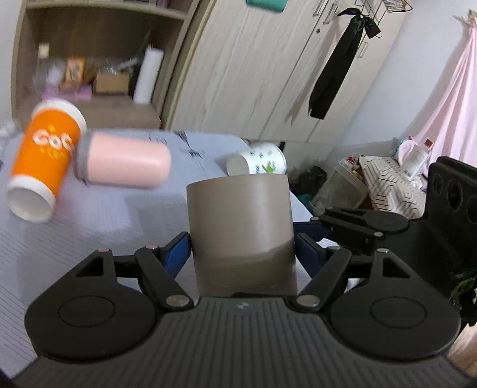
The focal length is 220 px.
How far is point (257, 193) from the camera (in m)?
0.117
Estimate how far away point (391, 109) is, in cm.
109.8
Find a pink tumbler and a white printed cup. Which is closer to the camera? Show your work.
Pink tumbler: pixel (106, 159), depth ≈ 22.3 cm
White printed cup: pixel (264, 158), depth ≈ 37.0 cm
Compare the depths: 22.3 < 37.0
Closer to the camera: pink tumbler
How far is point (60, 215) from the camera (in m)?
0.188
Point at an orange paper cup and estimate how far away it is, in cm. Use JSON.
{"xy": [52, 138], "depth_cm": 17.6}
